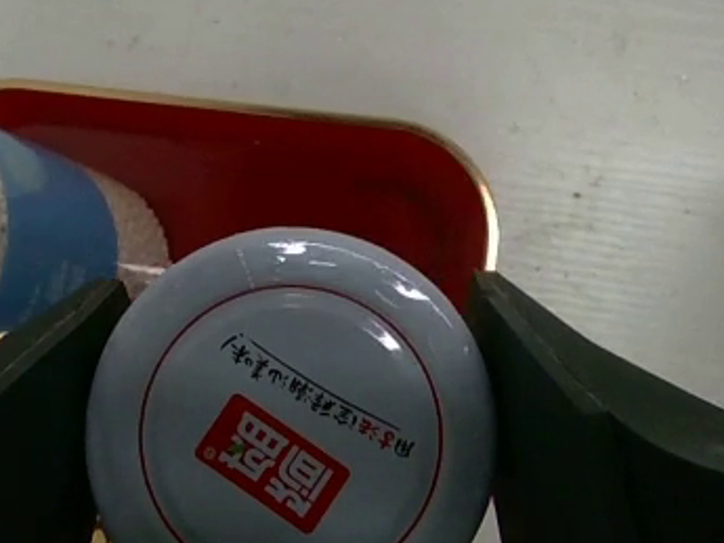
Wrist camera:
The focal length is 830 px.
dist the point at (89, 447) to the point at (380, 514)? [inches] 1.6
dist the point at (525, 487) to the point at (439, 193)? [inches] 4.9
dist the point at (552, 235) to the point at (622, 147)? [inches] 1.2
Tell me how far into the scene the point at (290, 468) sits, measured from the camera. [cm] 11.8
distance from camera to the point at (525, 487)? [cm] 11.3
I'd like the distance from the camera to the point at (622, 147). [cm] 22.9
